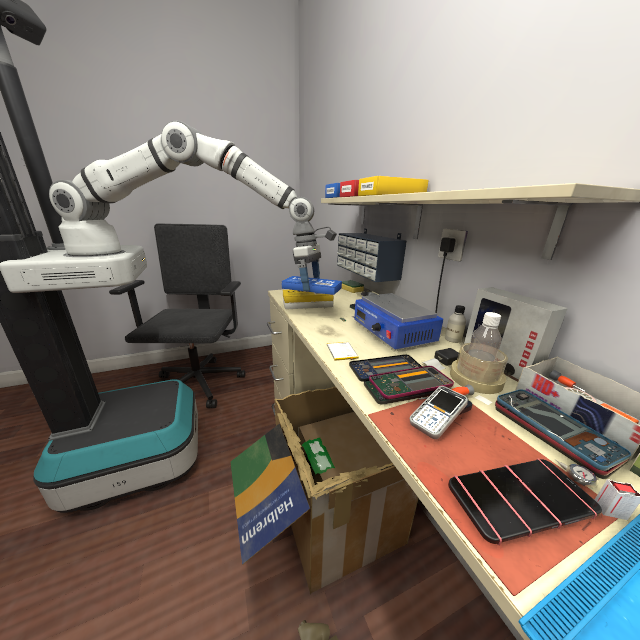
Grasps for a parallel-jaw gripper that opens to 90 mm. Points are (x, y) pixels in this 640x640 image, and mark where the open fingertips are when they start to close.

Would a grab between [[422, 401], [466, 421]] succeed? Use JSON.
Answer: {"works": true}

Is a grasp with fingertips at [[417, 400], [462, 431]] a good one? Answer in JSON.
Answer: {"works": true}

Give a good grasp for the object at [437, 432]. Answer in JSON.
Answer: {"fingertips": [[418, 404], [459, 429]]}

